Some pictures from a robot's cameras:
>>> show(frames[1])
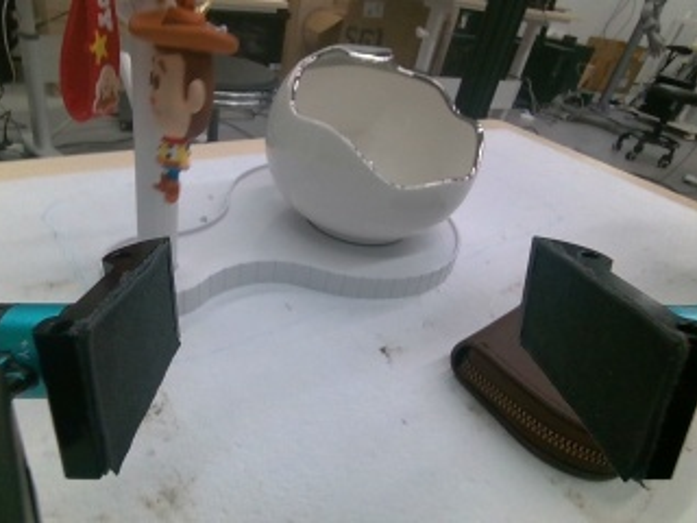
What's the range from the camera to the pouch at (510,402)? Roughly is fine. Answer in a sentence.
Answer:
The depth of the pouch at (510,402) is 9 inches.
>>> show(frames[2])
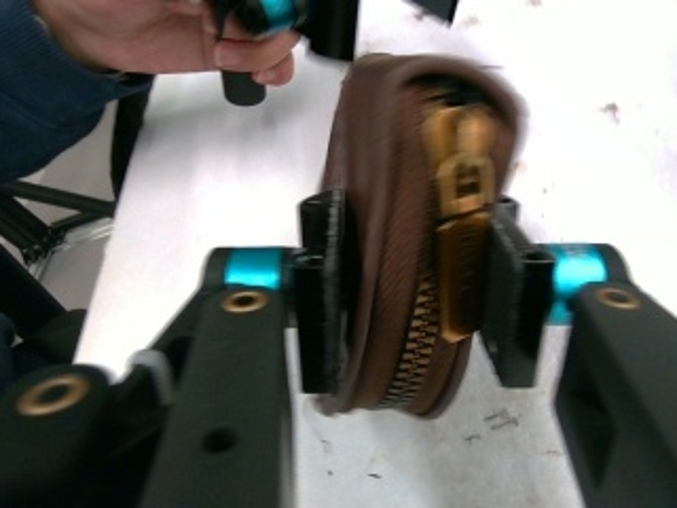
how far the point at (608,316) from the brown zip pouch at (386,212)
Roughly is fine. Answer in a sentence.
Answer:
Taking depth into account, the point at (608,316) and the brown zip pouch at (386,212) are 2 inches apart.
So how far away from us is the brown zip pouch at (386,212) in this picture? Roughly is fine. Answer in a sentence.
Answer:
The camera sees the brown zip pouch at (386,212) at a depth of 4 inches.
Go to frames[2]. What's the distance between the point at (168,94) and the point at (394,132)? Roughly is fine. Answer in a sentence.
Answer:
The real-world distance between the point at (168,94) and the point at (394,132) is approximately 13 inches.
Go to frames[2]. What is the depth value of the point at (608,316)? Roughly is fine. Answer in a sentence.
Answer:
The point at (608,316) is at a depth of 3 inches.
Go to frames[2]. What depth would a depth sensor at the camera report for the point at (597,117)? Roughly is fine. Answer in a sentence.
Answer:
Seen from the camera, the point at (597,117) lies at a depth of 8 inches.
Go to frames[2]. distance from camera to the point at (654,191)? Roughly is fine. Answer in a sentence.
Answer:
The distance from the camera to the point at (654,191) is 6 inches.
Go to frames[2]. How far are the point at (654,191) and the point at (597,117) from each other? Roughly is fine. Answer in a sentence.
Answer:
The distance separating the point at (654,191) and the point at (597,117) is roughly 2 inches.
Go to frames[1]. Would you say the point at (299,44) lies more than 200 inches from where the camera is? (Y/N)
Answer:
N
